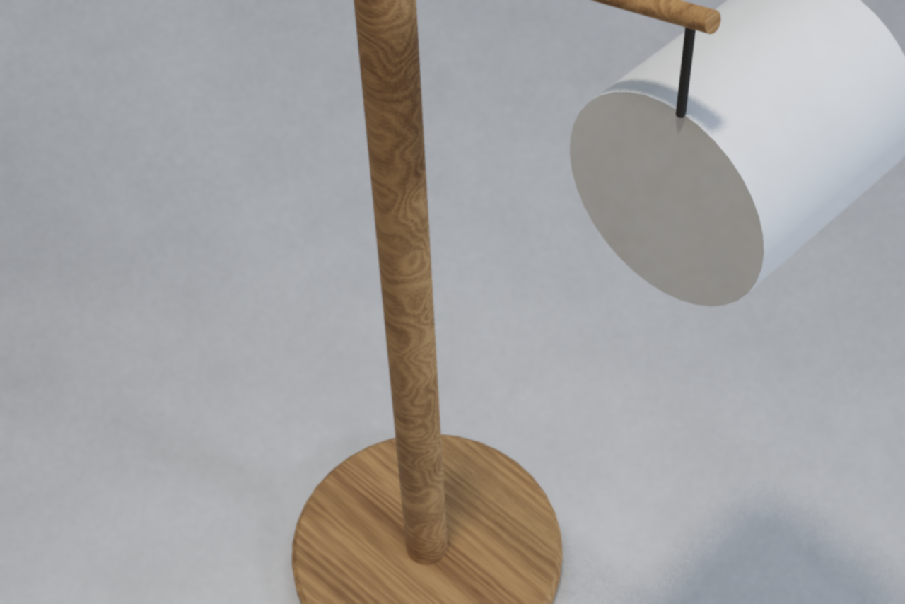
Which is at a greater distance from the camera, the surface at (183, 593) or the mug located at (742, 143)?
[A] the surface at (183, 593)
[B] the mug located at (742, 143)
A

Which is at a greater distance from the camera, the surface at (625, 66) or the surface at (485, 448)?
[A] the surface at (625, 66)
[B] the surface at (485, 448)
A

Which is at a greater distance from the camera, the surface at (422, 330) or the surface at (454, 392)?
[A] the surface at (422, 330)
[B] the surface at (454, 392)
B

